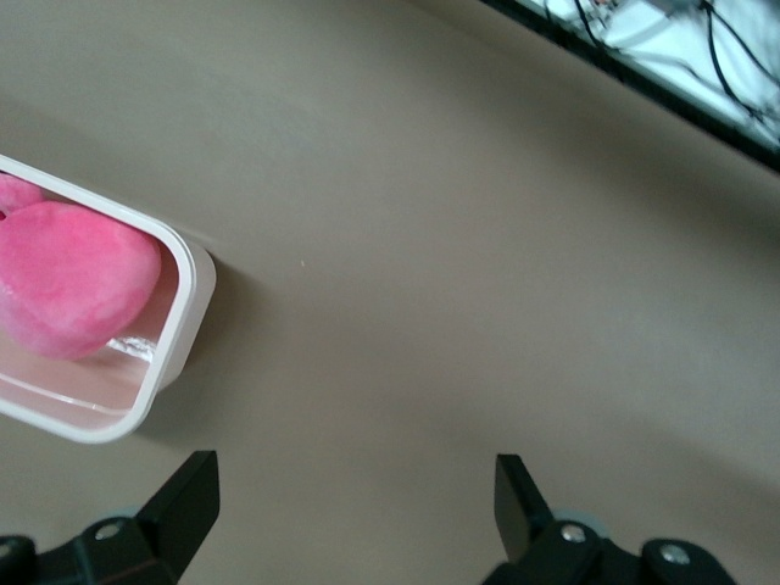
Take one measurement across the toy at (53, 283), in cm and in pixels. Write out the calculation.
Physical size ≈ 15.4 cm
Opposite edges: (26, 348), (87, 208)
Apparent size = √((87 - 26)² + (348 - 208)²) = 153 px
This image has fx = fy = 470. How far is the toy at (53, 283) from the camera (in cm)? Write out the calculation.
Distance = focal length × physical size / apparent size = 470 × 15.4 / 153 = 47.3 cm
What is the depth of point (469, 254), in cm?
59.6
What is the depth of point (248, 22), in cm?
57.8
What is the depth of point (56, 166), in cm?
59.0
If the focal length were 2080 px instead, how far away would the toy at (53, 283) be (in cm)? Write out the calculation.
Distance = focal length × physical size / apparent size = 2080 × 15.4 / 153 = 209.4 cm
